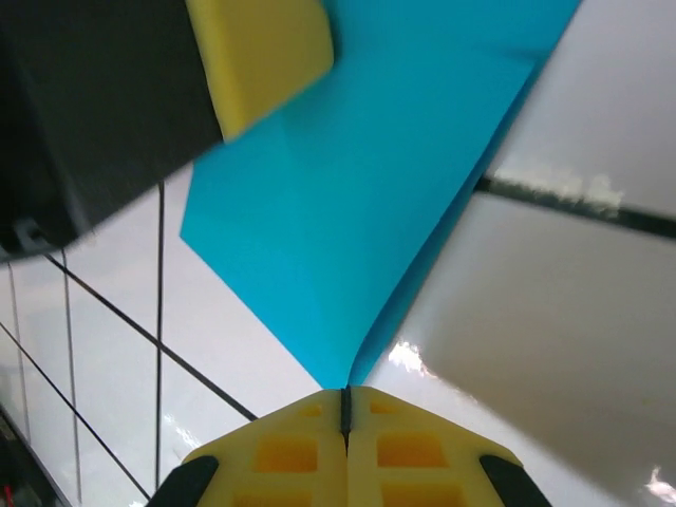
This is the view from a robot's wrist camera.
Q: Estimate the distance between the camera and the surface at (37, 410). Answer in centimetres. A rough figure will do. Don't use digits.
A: Thirty-three centimetres.
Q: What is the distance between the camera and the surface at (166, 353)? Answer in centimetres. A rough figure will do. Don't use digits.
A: Nineteen centimetres.
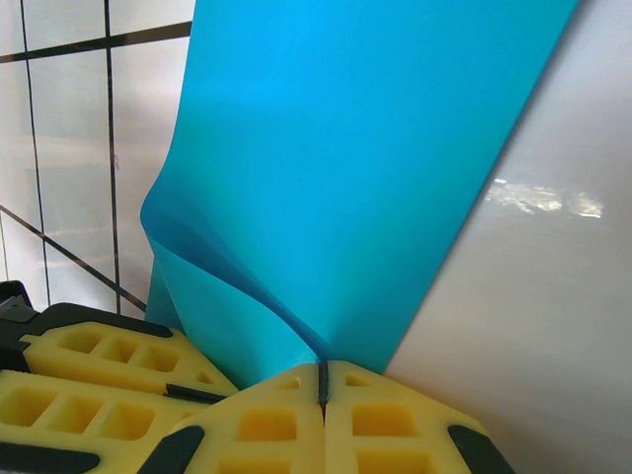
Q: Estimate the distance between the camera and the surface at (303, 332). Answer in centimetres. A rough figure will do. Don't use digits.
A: Ten centimetres.
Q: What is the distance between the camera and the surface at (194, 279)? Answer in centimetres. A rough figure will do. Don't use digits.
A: Twelve centimetres.
